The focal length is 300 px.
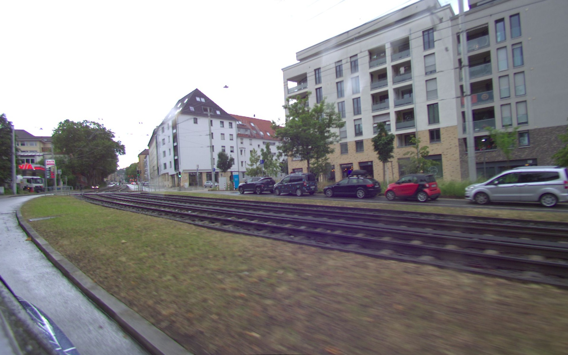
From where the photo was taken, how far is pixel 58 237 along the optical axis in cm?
724

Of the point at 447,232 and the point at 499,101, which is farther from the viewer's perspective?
the point at 499,101

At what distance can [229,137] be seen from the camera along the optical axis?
2983 inches

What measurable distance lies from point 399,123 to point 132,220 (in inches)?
1389

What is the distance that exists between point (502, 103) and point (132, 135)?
36247 mm

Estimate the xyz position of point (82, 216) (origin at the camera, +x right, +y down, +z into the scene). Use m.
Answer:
(-7.15, 1.43, 10.73)

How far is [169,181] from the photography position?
73.7 metres

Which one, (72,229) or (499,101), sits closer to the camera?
(72,229)

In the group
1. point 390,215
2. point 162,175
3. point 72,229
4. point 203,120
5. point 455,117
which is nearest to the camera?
point 72,229

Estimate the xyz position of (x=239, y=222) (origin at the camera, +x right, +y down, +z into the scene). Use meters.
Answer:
(-1.38, 1.53, 10.18)

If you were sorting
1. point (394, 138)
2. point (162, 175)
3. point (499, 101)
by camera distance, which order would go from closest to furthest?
point (394, 138) < point (499, 101) < point (162, 175)

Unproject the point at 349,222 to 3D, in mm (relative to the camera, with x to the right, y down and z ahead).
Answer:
(2178, 1393, 9213)

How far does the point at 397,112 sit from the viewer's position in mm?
38473

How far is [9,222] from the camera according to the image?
1129 centimetres

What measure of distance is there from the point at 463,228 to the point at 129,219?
9777mm

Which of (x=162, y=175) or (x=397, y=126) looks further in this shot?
(x=162, y=175)

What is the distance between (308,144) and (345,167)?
702 inches

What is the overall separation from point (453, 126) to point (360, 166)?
12062mm

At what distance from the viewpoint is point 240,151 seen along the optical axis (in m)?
78.1

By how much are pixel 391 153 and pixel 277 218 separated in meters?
14.3

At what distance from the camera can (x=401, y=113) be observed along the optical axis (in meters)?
38.8

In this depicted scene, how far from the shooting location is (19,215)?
12669 millimetres

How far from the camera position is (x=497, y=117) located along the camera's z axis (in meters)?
30.7
